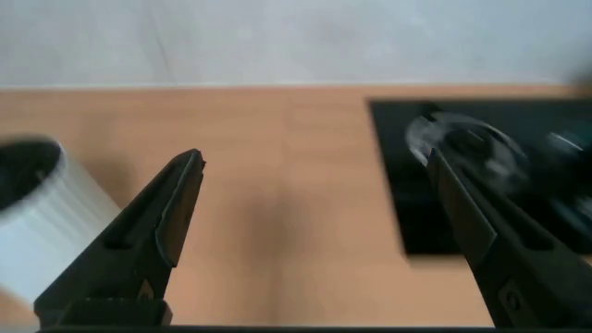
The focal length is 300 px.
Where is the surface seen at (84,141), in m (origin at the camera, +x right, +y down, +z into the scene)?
(-0.452, -0.047, 0.655)

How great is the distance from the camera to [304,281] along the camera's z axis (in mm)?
440

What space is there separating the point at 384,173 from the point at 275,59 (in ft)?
1.312

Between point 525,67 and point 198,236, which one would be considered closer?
point 198,236

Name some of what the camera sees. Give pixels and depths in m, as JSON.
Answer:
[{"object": "holder", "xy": [43, 218], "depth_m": 0.341}]

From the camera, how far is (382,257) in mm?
461

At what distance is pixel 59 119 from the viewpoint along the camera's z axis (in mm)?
714

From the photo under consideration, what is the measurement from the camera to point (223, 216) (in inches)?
20.33

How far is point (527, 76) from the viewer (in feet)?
2.599

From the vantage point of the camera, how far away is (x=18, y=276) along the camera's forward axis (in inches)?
14.14

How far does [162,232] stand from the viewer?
83mm

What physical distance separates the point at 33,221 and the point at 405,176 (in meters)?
0.546

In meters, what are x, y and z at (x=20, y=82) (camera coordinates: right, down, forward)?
(-0.736, -0.218, 0.819)

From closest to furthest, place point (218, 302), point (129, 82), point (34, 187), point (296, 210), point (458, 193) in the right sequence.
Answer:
point (458, 193), point (34, 187), point (218, 302), point (296, 210), point (129, 82)

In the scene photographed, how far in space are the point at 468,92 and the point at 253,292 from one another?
671 millimetres

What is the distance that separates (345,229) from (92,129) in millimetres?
601

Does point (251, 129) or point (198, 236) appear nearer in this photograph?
point (198, 236)

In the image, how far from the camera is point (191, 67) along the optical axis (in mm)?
778
